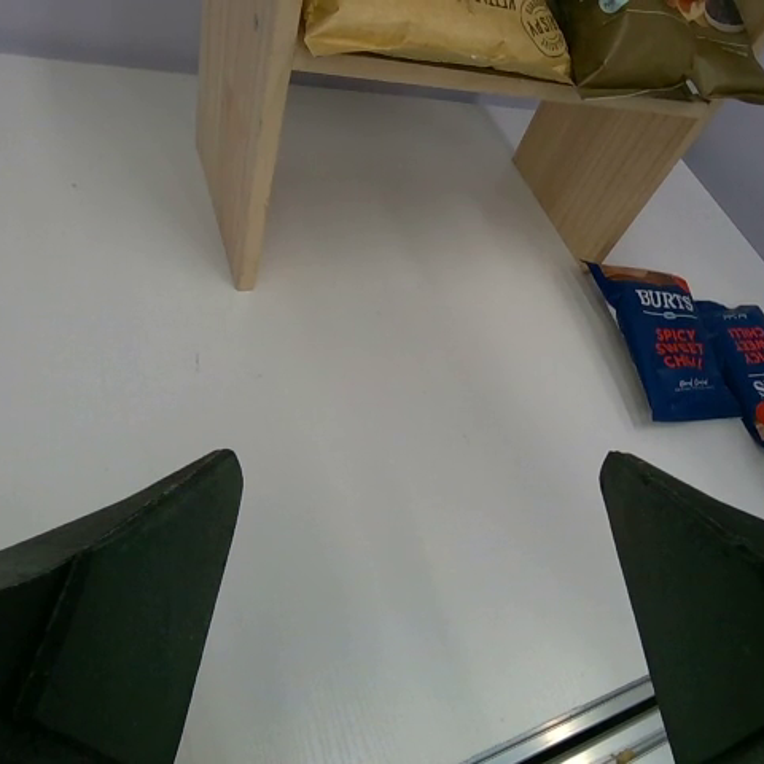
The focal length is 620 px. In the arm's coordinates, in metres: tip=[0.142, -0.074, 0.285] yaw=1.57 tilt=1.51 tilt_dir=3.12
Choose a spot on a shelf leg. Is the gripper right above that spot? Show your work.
Shelf leg: pixel (241, 144)
Spot straight below the gripper: (274, 692)
Error right in the picture ≈ -0.094 m
Error up in the picture ≈ 0.337 m
Picture right, in the arm's axes = (cos(yaw), sin(yaw)) = (cos(1.57), sin(1.57)) = (0.001, 1.000)
Picture up, in the arm's axes = (-sin(yaw), cos(yaw)) = (-1.000, 0.001)
Move = error right × picture right + error up × picture up = -0.094 × (0.001, 1.000) + 0.337 × (-1.000, 0.001) = (-0.337, -0.094) m
Target = tip + move = (0.142, -0.074) + (-0.337, -0.094) = (-0.195, -0.168) m
Length of the move = √((-0.337)² + (-0.094)²) = 0.350 m
Lined up (within 0.02 m)? 0.350 ≥ 0.02, so no
